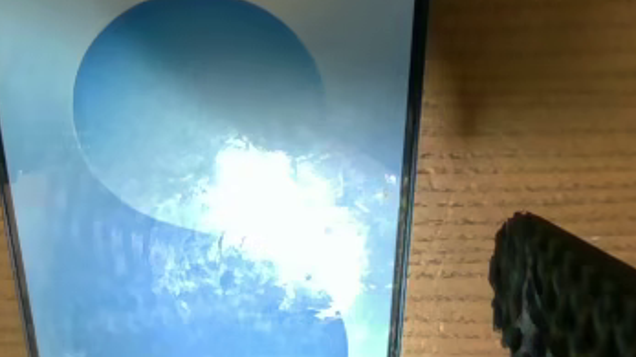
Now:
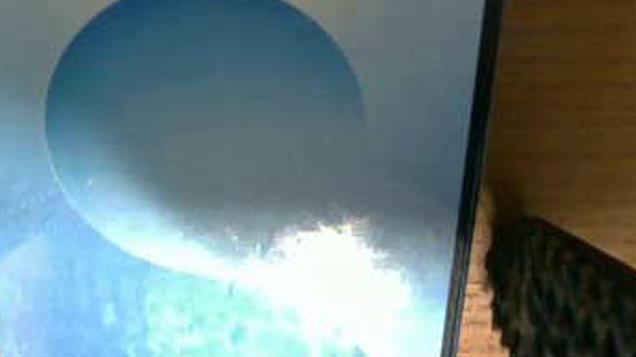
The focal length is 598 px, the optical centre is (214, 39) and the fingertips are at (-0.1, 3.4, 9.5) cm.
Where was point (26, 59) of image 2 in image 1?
[59, 53]
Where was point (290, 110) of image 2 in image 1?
[267, 94]
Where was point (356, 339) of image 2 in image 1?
[322, 283]
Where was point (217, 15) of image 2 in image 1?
[208, 19]
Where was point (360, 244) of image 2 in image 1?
[322, 203]
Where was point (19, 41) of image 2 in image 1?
[54, 38]
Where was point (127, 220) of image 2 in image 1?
[136, 184]
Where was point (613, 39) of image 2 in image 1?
[521, 38]
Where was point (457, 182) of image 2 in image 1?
[402, 152]
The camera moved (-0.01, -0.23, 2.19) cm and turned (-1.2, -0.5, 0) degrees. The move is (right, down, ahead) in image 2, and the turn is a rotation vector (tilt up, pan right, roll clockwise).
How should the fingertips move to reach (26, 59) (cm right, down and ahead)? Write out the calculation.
Match in image 1: (59, 53)
Lens distortion: small
Without the rotation = (59, 53) rotated by (1.2, 0.5, 0) degrees = (65, 40)
Shift in x = 65 − 26 = 39 px
Pixels from centre = 65 − 214 = -149 px
Depth = (focal length × move right − pixels from centre × move ahead) / shift = (598 × (-0.01) − (-149) × 2.19) / 39 = (-5.98 − (-326.31)) / 39 = 320.33 / 39 = 8.2 cm
Right of the camera = (x − centre x) × depth / focal length = (26 − 214) × 8.2 / 598 = -2.6 cm
Down from the camera = (y − centre y) × depth / focal length = (59 − 39) × 8.2 / 598 = 0.3 cm
From the fingertips = (right, down, depth) − fingertips = (-2.6, 0.3, 8.2) − (-0.1, 3.4, 9.5) = (-2.5, -3.1, -1.3) cm
Would the fingertips close on that exact spot? no
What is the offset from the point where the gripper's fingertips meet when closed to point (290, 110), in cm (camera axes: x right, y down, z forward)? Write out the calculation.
Match in image 1: (267, 94)
Lens distortion: small
Without the rotation = (267, 94) rotated by (1.2, 0.5, 0) degrees = (272, 81)
Shift in y = 81 − 110 = -29 px
Pixels from centre = 81 − 39 = 42 px
Depth = (focal length × move down − pixels from centre × move ahead) / shift = (598 × (-0.23) − 42 × 2.19) / (-29) = (-137.54 − 91.98) / (-29) = -229.52 / (-29) = 7.9 cm
Right of the camera = (x − centre x) × depth / focal length = (290 − 214) × 7.9 / 598 = 1.0 cm
Down from the camera = (y − centre y) × depth / focal length = (110 − 39) × 7.9 / 598 = 0.9 cm
From the fingertips = (right, down, depth) − fingertips = (1.0, 0.9, 7.9) − (-0.1, 3.4, 9.5) = (1.1, -2.5, -1.6) cm
Would the fingertips close on that exact spot? no
